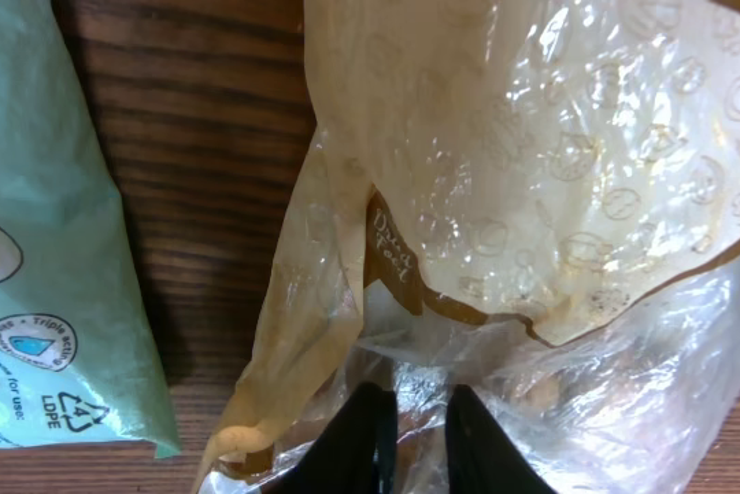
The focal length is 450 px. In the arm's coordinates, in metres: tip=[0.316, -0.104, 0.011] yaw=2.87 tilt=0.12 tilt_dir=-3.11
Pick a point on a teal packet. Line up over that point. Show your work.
Teal packet: pixel (73, 389)
Where the gripper would land: (408, 376)
Error right in the picture ~ -0.064 m
Error up in the picture ~ 0.012 m (measured in the arm's xy plane; from this camera angle, the point appears below the landing spot)
Picture right, in the arm's axes = (cos(yaw), sin(yaw)) = (cos(2.87), sin(2.87)) = (-0.963, 0.268)
Picture up, in the arm's axes = (-sin(yaw), cos(yaw)) = (-0.268, -0.963)
Move = error right * picture right + error up * picture up = -0.064 * (-0.963, 0.268) + 0.012 * (-0.268, -0.963) = (0.058, -0.029) m
Target = tip + move = (0.316, -0.104) + (0.058, -0.029) = (0.374, -0.133) m
Length of the move = sqrt(0.058**2 + (-0.029)**2) = 0.065 m
Lined up before moving (within 0.02 m)? 0.065 >= 0.02, so no
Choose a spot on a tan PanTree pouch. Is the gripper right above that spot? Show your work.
Tan PanTree pouch: pixel (569, 146)
Where the gripper would land: (408, 376)
Error right in the picture ~ 0.033 m
Error up in the picture ~ 0.052 m
Picture right, in the arm's axes = (cos(yaw), sin(yaw)) = (cos(2.87), sin(2.87)) = (-0.963, 0.268)
Picture up, in the arm's axes = (-sin(yaw), cos(yaw)) = (-0.268, -0.963)
Move = error right * picture right + error up * picture up = 0.033 * (-0.963, 0.268) + 0.052 * (-0.268, -0.963) = (-0.046, -0.041) m
Target = tip + move = (0.316, -0.104) + (-0.046, -0.041) = (0.270, -0.145) m
Length of the move = sqrt((-0.046)**2 + (-0.041)**2) = 0.062 m
Lined up (within 0.02 m)? 0.062 >= 0.02, so no
